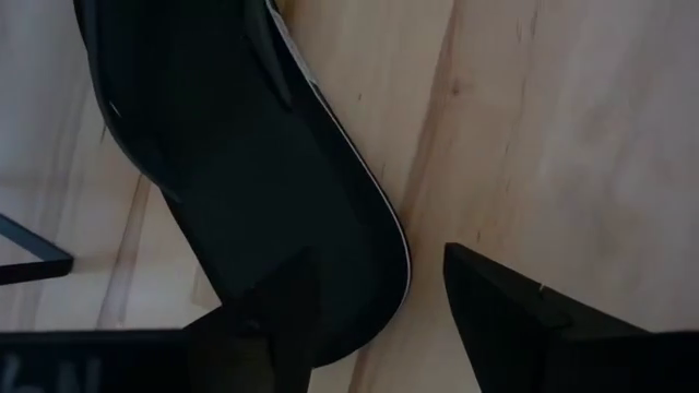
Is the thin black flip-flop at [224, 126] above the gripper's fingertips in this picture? Yes.
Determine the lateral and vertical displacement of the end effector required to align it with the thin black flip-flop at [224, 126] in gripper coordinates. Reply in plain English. The sideways and vertical offset from the gripper's axis to the thin black flip-flop at [224, 126] is 7.1 centimeters to the left and 3.1 centimeters up.
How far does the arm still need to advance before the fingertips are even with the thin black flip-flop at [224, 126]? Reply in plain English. Along the gripper's pointing direction, the thin black flip-flop at [224, 126] lies ahead of the fingertips by 7.4 centimeters.
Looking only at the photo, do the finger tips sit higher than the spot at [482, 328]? Yes.
